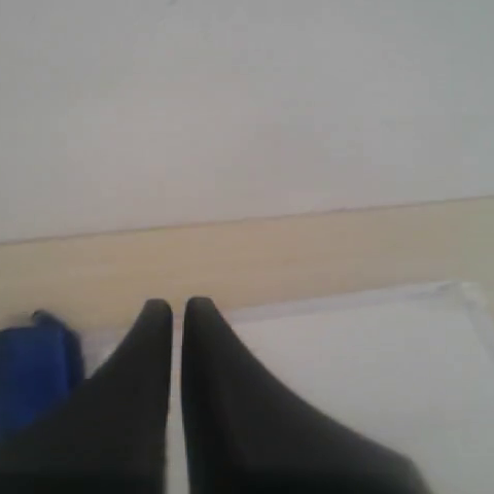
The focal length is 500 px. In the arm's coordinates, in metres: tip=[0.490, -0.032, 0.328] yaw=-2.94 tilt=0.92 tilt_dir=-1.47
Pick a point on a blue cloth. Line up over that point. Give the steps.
Blue cloth: pixel (26, 376)
Where the gripper would land: (127, 485)
Gap right in the picture ≈ -0.086 m
Gap up in the picture ≈ 0.074 m
Picture right, in the arm's axes = (cos(yaw), sin(yaw)) = (cos(-2.94), sin(-2.94)) = (-0.980, -0.200)
Picture up, in the arm's axes = (-sin(yaw), cos(yaw)) = (0.200, -0.980)
Move = gap right · picture right + gap up · picture up = -0.086 · (-0.980, -0.200) + 0.074 · (0.200, -0.980) = (0.099, -0.055) m
New position = tip + move = (0.490, -0.032) + (0.099, -0.055) = (0.589, -0.087) m
Length of the move = √(0.099² + (-0.055)²) = 0.113 m
Lined up before the move (within 0.02 m)? 0.113 ≥ 0.02, so no
